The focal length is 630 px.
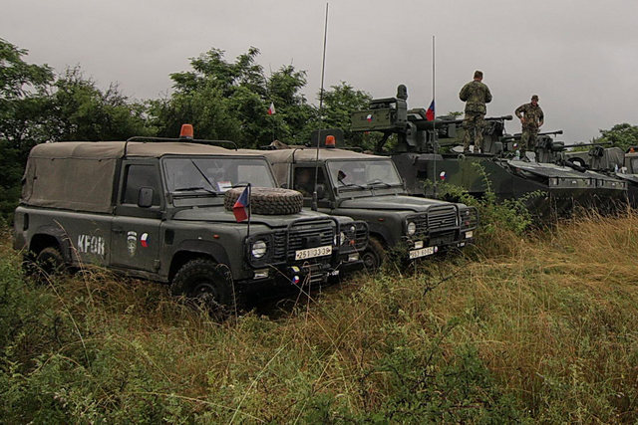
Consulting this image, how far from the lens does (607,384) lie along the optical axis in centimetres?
361

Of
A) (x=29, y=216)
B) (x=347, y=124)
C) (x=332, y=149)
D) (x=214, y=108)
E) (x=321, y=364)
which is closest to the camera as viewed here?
(x=321, y=364)

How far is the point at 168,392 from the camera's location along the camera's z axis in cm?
347

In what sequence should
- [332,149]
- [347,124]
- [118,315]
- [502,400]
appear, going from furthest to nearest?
[347,124], [332,149], [118,315], [502,400]

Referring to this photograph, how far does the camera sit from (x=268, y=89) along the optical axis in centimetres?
1884

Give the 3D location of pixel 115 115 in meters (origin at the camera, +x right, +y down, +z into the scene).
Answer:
(-3.80, -1.80, 11.71)

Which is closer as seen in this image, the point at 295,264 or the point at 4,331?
the point at 4,331

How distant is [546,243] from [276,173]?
4.13m

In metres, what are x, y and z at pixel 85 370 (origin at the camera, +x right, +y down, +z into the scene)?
(-1.34, 0.91, 3.61)

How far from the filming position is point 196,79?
1877 centimetres

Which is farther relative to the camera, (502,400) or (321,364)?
(321,364)

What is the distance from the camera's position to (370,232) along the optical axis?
23.8ft

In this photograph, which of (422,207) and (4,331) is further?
(422,207)

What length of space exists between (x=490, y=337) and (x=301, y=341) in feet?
4.47

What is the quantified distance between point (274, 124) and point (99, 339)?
12408 mm

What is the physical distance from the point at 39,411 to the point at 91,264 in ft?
10.4

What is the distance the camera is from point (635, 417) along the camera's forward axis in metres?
3.42

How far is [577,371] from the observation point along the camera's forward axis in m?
3.82

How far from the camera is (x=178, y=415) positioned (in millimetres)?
3051

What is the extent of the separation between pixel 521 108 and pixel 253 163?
976 centimetres

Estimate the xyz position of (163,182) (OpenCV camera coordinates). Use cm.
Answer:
(-145, -28, 586)

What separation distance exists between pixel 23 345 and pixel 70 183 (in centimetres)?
298

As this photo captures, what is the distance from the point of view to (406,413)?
117 inches
